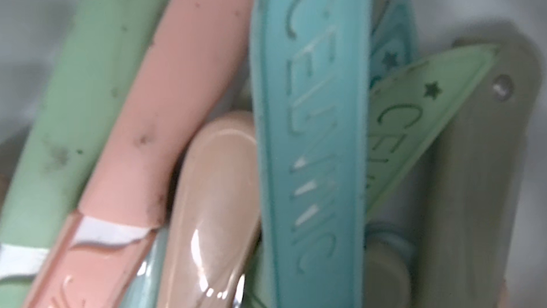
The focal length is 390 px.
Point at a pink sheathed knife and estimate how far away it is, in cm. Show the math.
Position in the image: (196, 54)
Endpoints: (98, 161), (167, 194)
Size in pixels = √((167 − 98)² + (194 − 161)²) = 76 px
Physical size ≈ 1.6 cm
Distance from the camera = focal length × physical size / size in pixels = 390 × 1.6 / 76 = 8.2 cm
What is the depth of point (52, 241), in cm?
8.9
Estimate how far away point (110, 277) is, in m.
0.09
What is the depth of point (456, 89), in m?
0.09
